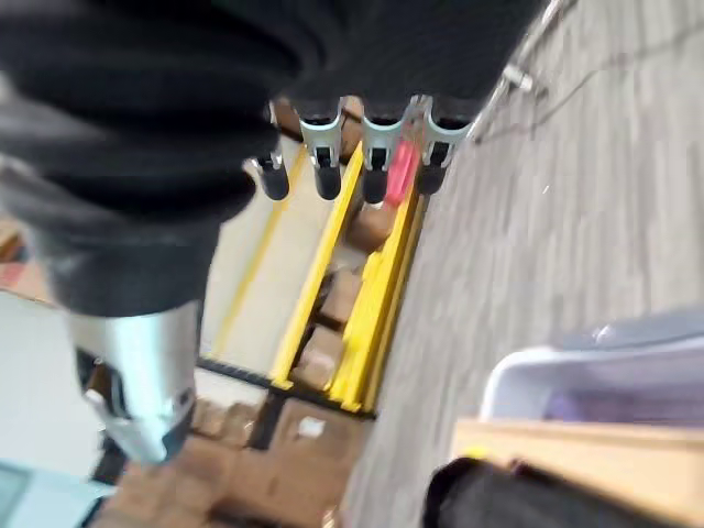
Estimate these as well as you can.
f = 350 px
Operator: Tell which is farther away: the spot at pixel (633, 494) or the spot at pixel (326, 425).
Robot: The spot at pixel (326, 425)
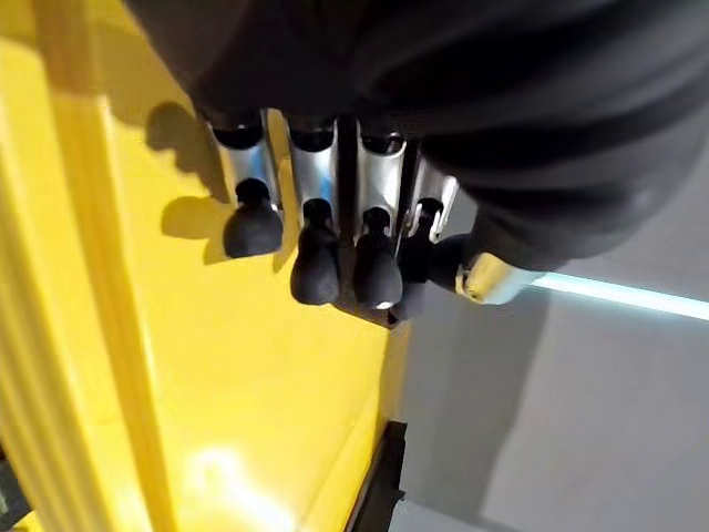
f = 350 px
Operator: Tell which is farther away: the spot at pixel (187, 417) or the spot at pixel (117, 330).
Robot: The spot at pixel (187, 417)
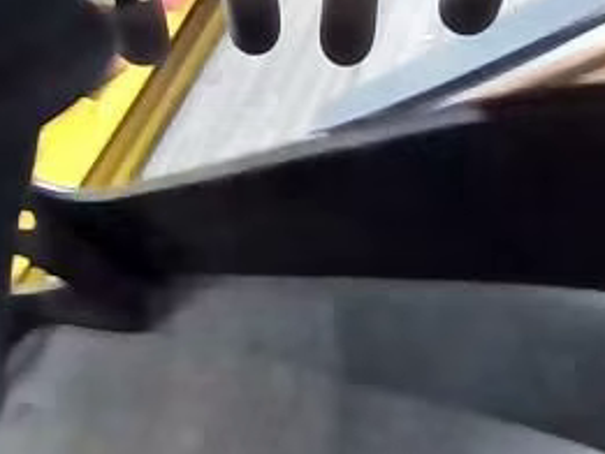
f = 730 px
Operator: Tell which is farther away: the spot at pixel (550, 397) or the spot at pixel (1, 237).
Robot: The spot at pixel (550, 397)
